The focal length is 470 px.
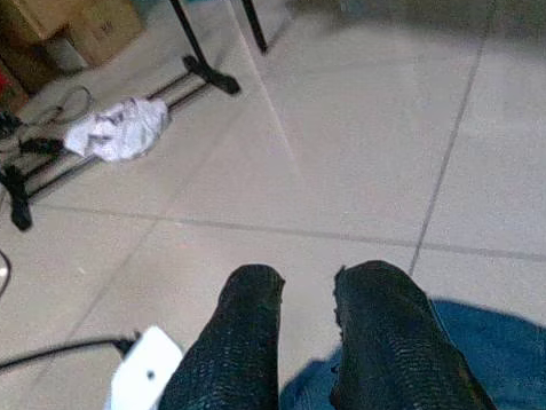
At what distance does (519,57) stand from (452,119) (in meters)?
0.220

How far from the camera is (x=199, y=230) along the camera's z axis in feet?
3.102

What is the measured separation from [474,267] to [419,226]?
0.119 meters

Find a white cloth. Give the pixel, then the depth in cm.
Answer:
(117, 126), 135.2 cm

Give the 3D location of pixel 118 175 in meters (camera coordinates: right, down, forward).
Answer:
(-0.405, -0.075, 1.217)

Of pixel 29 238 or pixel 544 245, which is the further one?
pixel 29 238

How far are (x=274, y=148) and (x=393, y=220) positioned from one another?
36.2 centimetres

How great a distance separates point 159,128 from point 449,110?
0.765m

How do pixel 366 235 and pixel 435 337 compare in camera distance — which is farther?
pixel 366 235

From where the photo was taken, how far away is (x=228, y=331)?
7.0 cm

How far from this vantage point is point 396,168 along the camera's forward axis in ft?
2.887

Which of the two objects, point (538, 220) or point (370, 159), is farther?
point (370, 159)

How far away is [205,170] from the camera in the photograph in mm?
1091

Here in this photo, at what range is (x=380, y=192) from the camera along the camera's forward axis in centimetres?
85.2

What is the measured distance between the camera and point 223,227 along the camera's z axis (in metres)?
0.926

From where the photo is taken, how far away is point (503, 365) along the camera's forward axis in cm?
49.6

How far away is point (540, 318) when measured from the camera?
58.5 centimetres

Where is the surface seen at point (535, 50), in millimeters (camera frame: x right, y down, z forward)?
(544, -319, 977)
